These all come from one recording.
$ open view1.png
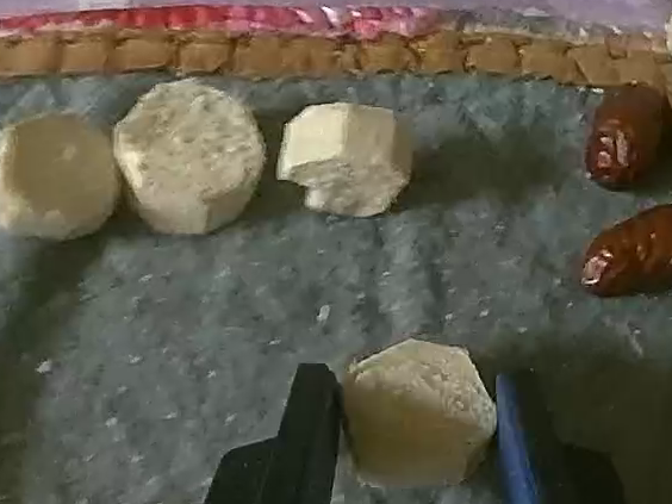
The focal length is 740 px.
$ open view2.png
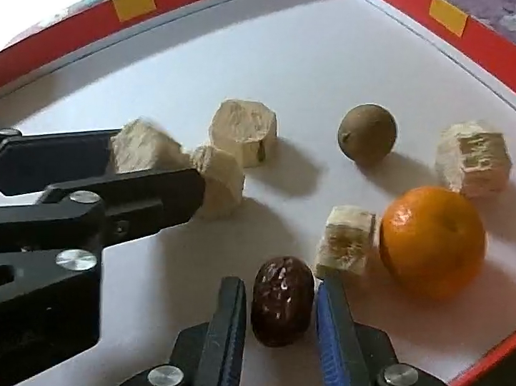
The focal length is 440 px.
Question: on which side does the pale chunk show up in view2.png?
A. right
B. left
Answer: A

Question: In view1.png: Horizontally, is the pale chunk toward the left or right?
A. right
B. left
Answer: B

